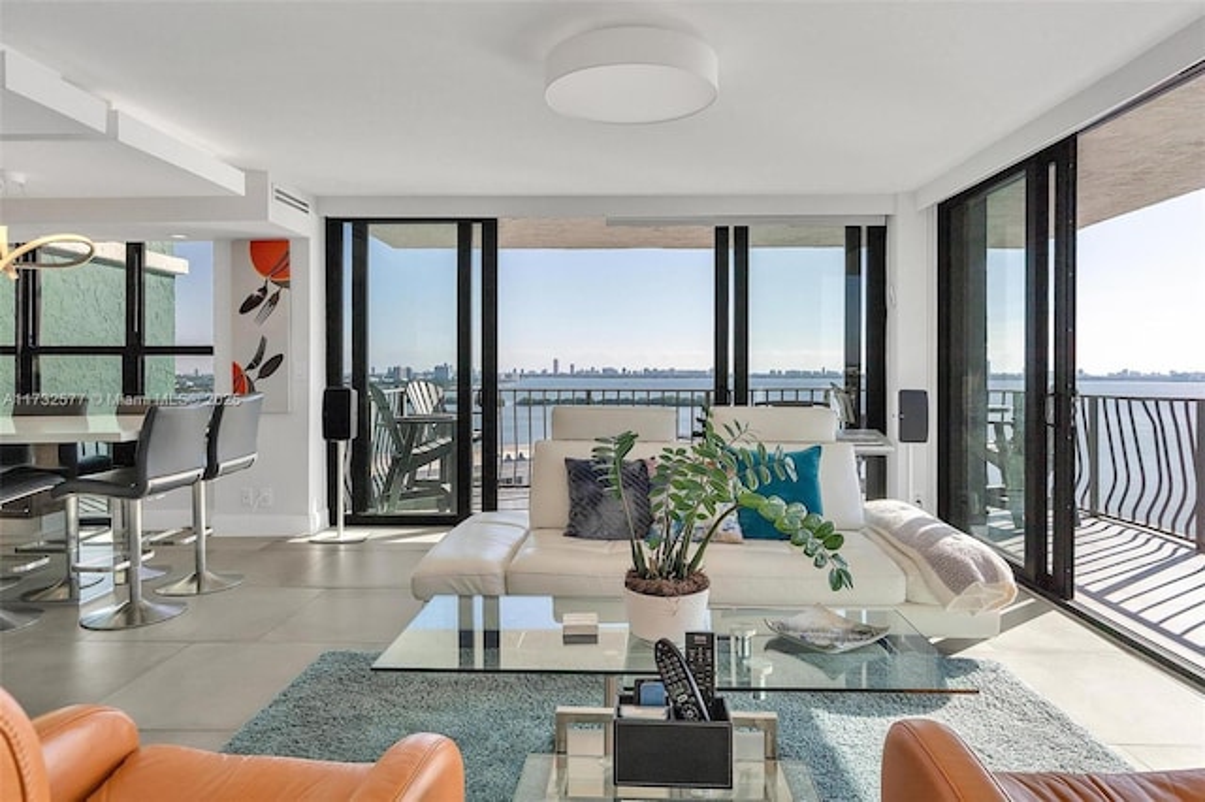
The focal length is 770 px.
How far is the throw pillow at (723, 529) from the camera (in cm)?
334.8
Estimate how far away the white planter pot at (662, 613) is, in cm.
207.6
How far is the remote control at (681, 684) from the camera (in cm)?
166.5
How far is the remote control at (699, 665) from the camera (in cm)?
181.4
